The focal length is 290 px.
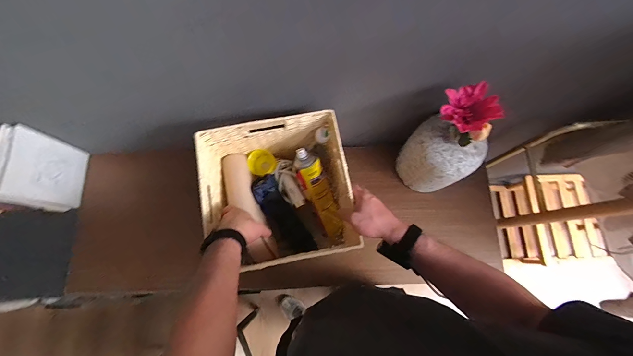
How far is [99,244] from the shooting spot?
76.8 cm

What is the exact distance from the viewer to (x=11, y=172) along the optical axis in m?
0.659

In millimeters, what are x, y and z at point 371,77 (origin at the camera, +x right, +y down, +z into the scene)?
(144, -266, 763)

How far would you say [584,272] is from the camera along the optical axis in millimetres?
1232

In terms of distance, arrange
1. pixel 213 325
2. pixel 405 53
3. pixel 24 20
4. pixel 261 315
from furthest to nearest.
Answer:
pixel 261 315
pixel 24 20
pixel 405 53
pixel 213 325

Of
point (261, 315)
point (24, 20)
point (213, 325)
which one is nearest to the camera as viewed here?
point (213, 325)

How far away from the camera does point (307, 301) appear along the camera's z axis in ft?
4.718

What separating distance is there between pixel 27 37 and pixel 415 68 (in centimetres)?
98.5

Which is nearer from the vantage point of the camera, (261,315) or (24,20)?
(24,20)

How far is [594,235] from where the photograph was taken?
51.70 inches

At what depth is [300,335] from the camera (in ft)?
1.604

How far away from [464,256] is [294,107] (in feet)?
2.143

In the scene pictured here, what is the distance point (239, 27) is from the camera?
862 millimetres

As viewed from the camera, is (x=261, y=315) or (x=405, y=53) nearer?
(x=405, y=53)

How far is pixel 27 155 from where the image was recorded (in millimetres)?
693

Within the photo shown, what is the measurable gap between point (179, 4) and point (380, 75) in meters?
0.625

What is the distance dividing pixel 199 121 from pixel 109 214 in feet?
1.242

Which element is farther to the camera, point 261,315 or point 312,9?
point 261,315

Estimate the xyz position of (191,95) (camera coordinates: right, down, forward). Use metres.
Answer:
(-0.405, -0.267, 0.936)

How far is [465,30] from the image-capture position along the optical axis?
1.632 feet

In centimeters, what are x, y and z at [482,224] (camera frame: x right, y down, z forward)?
(46.7, 13.0, 81.3)

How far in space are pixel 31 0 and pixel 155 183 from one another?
1.787ft

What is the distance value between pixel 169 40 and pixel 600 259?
187.4 centimetres
